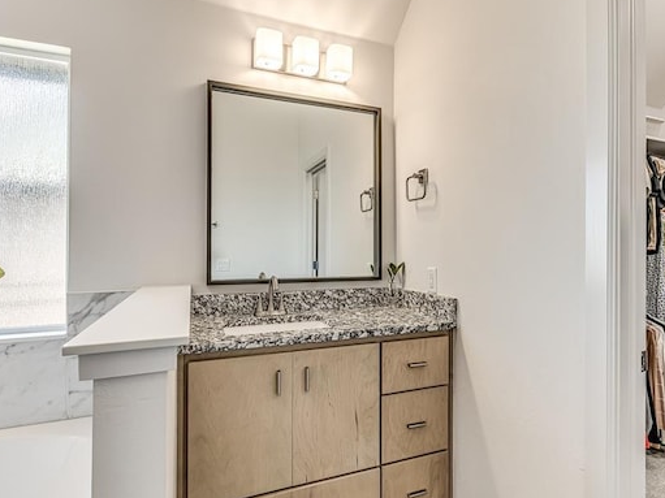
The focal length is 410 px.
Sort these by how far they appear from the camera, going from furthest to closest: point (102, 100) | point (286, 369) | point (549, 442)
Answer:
point (102, 100), point (286, 369), point (549, 442)

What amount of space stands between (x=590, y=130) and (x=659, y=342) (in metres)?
1.57

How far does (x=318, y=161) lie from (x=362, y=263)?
0.60m

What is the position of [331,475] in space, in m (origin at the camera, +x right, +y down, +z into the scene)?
(0.00, 0.87, 1.56)

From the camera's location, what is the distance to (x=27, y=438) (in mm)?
1713

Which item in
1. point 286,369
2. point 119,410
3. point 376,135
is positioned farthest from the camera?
point 376,135

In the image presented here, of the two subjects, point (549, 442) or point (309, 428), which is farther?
point (309, 428)

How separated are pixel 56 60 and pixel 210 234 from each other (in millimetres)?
1025

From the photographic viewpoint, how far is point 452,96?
1774 mm

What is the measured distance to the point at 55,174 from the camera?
1.97m

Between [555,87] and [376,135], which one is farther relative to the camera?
[376,135]

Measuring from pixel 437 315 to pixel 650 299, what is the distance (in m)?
1.38

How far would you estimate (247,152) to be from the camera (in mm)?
2069

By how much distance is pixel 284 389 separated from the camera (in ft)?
4.95

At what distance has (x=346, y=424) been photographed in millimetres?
1586

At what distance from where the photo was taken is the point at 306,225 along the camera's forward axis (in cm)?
215

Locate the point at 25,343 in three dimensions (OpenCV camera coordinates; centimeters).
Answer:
(-129, 40, 181)

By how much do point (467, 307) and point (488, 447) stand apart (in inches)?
21.5

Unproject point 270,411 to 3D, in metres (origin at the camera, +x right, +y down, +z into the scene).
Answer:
(-0.22, 0.59, 1.49)

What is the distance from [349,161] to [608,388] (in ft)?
5.23

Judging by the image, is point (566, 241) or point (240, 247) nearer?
point (566, 241)

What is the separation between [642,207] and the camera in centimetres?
109

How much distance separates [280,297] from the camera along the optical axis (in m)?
2.07
